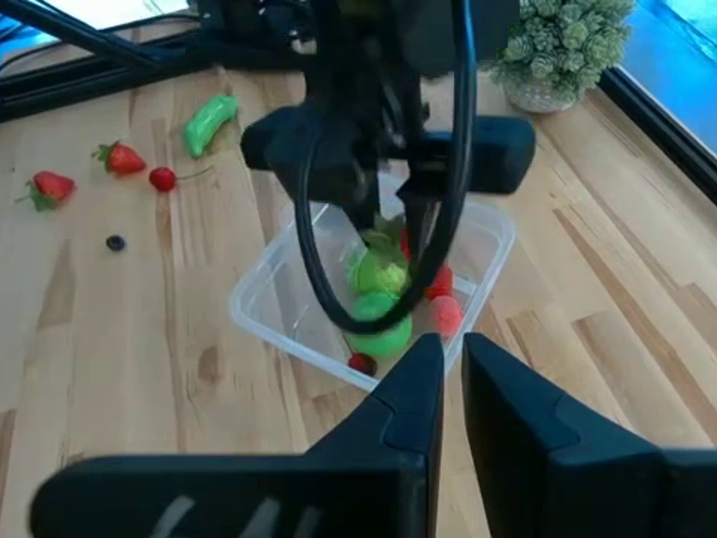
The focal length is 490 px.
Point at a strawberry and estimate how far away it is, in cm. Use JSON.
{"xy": [120, 157], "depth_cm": 53.0}
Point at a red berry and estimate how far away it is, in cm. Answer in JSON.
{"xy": [362, 363], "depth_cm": 37.4}
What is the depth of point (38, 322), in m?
0.438
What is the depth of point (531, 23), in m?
0.452
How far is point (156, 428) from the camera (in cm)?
37.3
